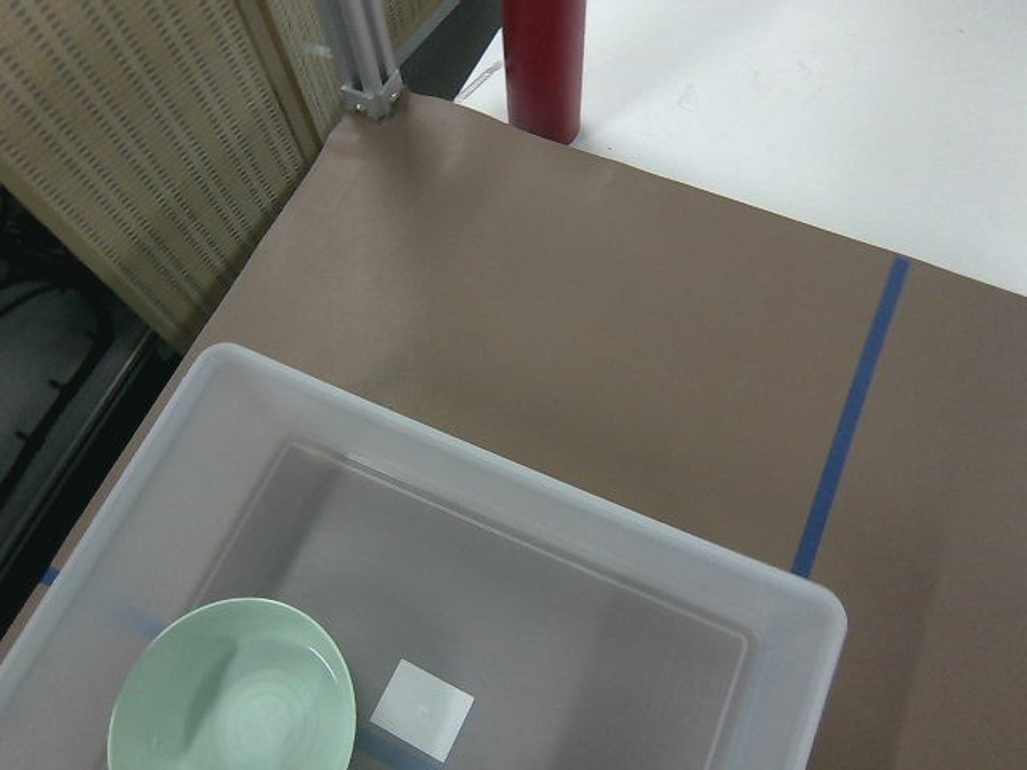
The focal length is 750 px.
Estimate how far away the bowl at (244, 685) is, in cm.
41.2
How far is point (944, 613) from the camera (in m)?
0.39
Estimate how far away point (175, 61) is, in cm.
78.1
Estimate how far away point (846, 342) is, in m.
0.46
